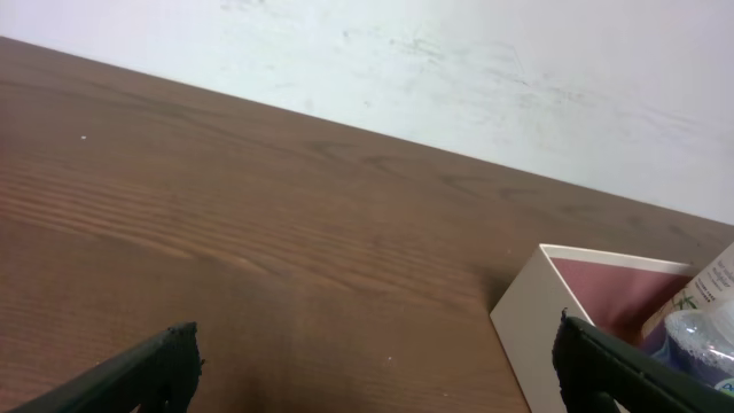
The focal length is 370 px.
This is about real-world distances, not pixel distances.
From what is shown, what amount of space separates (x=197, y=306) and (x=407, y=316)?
167 millimetres

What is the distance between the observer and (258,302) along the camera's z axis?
11.48 inches

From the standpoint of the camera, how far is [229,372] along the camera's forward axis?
24.2 centimetres

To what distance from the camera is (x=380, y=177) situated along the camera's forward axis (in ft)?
1.638

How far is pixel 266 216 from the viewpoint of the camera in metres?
0.377

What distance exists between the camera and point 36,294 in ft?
0.818

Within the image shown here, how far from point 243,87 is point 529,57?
0.431 m

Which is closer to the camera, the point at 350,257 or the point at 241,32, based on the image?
the point at 350,257

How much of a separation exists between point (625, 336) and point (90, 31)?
2.549 feet

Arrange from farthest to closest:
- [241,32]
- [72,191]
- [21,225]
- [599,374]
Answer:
[241,32], [72,191], [21,225], [599,374]

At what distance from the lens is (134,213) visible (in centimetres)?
33.2

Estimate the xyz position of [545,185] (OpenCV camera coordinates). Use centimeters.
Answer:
(29.5, -3.7, 62.4)

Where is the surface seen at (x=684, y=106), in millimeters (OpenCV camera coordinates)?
(493, -159, 577)

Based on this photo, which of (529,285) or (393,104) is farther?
(393,104)

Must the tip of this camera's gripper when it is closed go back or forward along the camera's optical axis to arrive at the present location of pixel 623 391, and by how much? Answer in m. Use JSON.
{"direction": "back", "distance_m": 0.029}

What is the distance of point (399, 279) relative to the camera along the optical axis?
1.158ft

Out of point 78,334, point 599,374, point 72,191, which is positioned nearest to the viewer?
point 599,374

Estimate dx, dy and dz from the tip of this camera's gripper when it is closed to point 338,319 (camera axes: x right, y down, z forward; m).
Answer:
(-0.024, 0.056, 0.203)

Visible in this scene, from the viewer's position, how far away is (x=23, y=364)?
0.705 ft

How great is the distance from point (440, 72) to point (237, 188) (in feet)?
1.130

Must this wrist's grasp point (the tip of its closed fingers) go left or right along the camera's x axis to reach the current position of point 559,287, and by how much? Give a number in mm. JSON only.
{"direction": "right", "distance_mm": 137}

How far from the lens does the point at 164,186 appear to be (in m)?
0.371

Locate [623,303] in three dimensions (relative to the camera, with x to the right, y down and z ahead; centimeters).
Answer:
(24.7, 9.3, 35.9)

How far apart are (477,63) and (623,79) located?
0.736 ft

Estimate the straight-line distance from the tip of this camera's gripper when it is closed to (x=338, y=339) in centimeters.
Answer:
20.1

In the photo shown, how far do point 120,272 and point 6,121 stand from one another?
262 millimetres
